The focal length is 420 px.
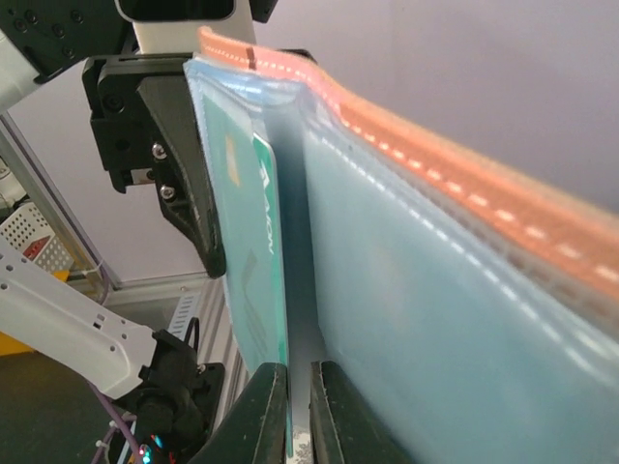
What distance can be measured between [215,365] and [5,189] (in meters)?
0.969

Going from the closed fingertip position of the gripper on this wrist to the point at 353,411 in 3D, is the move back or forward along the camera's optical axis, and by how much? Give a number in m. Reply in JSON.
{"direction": "back", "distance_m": 0.028}

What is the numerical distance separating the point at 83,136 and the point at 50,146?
62mm

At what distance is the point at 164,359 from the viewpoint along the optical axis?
43.3cm

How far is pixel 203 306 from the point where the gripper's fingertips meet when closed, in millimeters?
635

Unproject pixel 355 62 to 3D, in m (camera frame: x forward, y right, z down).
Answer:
(0.538, 0.059, -0.219)

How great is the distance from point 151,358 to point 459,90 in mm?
499

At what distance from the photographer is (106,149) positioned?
181 millimetres

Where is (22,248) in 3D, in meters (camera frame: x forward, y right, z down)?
(0.962, -0.686, 0.040)

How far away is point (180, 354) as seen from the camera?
452 mm

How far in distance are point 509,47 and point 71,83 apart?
0.586 m

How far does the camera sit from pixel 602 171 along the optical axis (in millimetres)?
612

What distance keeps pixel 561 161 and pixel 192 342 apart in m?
0.606

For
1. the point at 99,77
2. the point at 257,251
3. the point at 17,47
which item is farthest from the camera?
the point at 17,47

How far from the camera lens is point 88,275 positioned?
74.6 centimetres

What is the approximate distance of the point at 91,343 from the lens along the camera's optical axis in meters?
0.381

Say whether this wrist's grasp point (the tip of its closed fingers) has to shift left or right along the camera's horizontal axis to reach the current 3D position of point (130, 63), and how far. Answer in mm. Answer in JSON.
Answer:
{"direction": "left", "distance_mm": 72}

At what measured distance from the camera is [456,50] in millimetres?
525

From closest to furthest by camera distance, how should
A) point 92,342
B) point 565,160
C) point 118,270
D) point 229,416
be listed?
point 229,416 → point 92,342 → point 565,160 → point 118,270

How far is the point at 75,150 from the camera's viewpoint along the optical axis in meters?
0.633

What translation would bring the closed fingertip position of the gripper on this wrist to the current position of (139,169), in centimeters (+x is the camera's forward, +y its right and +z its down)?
(9.8, -7.9, -6.4)

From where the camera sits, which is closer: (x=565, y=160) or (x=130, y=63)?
(x=130, y=63)

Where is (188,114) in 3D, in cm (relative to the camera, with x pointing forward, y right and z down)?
(15.1, -4.5, -4.3)

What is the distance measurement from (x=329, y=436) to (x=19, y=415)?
717 millimetres

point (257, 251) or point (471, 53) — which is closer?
point (257, 251)

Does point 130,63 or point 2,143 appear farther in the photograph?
point 2,143

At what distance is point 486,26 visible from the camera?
1.664 ft
